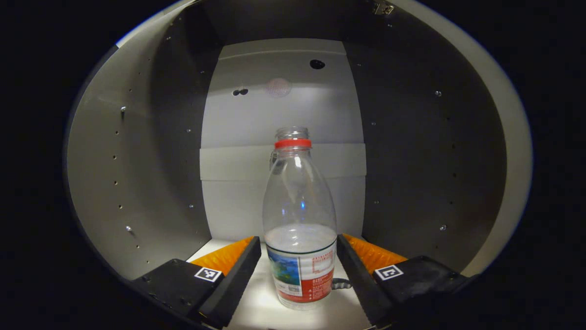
(1) Range to pixel (x=428, y=178)?
Solution: 0.130 metres
(2) I wonder if pixel (x=319, y=240) is further away from the camera than pixel (x=320, y=147).
Solution: no
(3) Camera distance of pixel (x=221, y=175)?
Solution: 0.291 metres
(4) How far off is pixel (x=217, y=57) from whoever took this picture?
Solution: 0.302 metres
